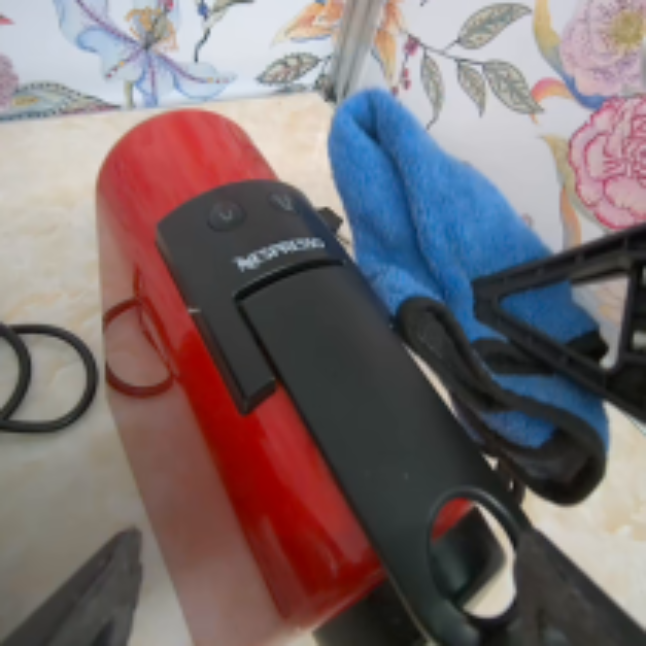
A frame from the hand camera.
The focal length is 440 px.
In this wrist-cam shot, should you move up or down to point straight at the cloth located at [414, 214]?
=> Up.
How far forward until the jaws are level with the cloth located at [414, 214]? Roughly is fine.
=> ~120 mm.
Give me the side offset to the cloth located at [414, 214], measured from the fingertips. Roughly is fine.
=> 36 mm right.
